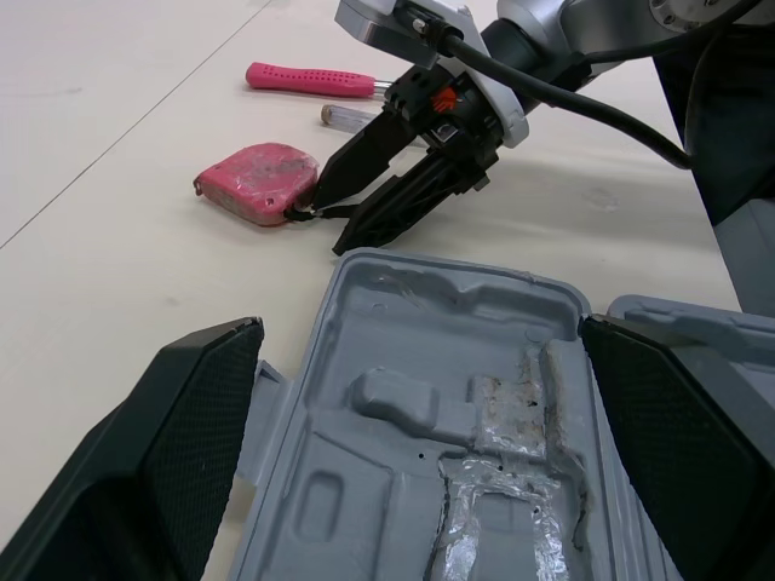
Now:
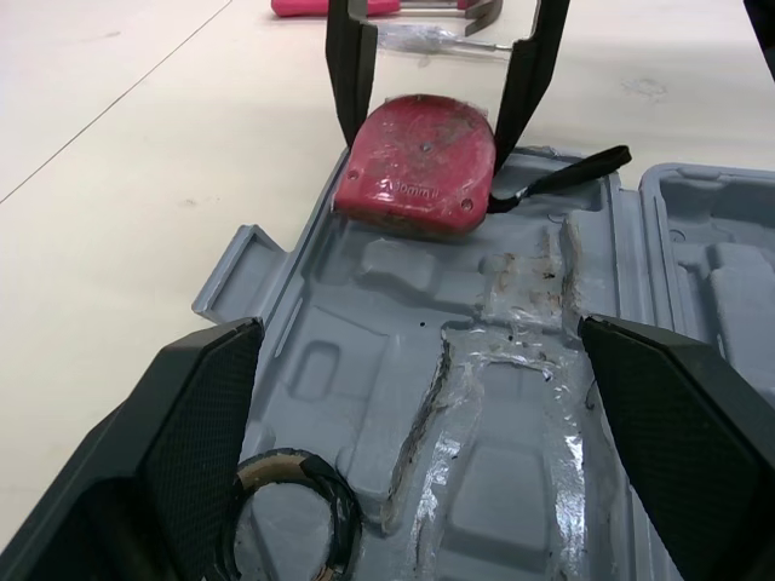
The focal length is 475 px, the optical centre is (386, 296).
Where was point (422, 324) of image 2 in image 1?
[420, 456]
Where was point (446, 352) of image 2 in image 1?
[447, 491]
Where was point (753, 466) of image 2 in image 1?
on the gripper
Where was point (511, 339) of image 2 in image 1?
[501, 469]
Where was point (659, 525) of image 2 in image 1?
on the gripper
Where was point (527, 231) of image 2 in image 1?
[509, 354]
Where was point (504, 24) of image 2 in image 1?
hidden
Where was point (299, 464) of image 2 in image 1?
out of view
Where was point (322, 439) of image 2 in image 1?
out of view
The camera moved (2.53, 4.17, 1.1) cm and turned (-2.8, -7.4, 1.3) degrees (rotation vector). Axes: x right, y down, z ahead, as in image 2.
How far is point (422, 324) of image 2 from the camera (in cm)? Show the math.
In image 1: (420, 456)
Lens distortion: small
With the camera's turn undone = (420, 456) rotated by (2.8, 7.4, -1.3) degrees = (485, 432)
Shift in y = 432 - 324 = 108 px
Pixels from centre = 432 - 296 = 136 px
Depth = (focal length * move down - pixels from centre * move ahead) / shift = (475 * 4.17 - 136 * 1.1) / 108 = (1980.75 - 149.6) / 108 = 1831.15 / 108 = 17.0 cm
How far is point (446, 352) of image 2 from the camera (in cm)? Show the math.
In image 1: (447, 491)
Lens distortion: small
With the camera's turn undone = (447, 491) rotated by (2.8, 7.4, -1.3) degrees = (513, 467)
Shift in y = 467 - 352 = 115 px
Pixels from centre = 467 - 296 = 171 px
Depth = (focal length * move down - pixels from centre * move ahead) / shift = (475 * 4.17 - 171 * 1.1) / 115 = (1980.75 - 188.1) / 115 = 1792.65 / 115 = 15.6 cm
